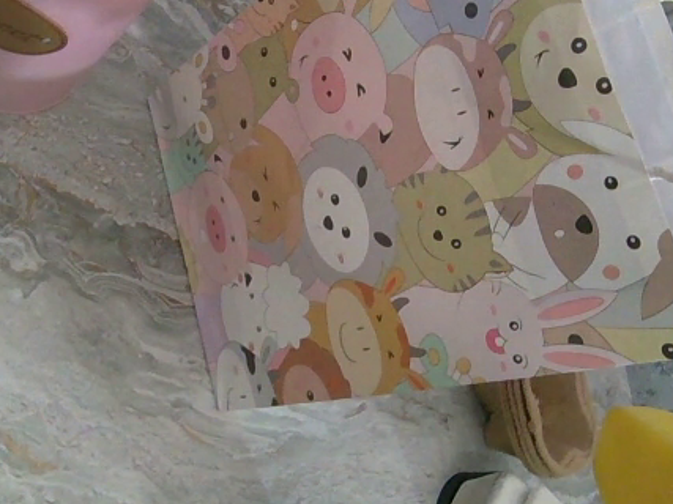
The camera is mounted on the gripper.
Input: Along the viewing direction, how far away is point [118, 363]? Tell me briefly.
Output: Estimated at 34.6 centimetres.
Input: Point [32, 63] is how far from the camera? Tell me briefly.
Output: 28.3 centimetres from the camera.
Input: how much deeper in the frame is point [191, 263] than point [498, 352]
Tell me briefly.
Output: It's 13.3 centimetres deeper.
Input: So how much further back is point [104, 159] than point [432, 106], then? Tell me briefly.
Output: Around 11.1 centimetres deeper.
Input: What's the distance to point [297, 364] from the camera position? Tell me briefly.
Output: 33.1 centimetres from the camera.
Input: what is distance between point [104, 159] and point [118, 363]
Tell me briefly.
Output: Estimated: 12.3 centimetres.
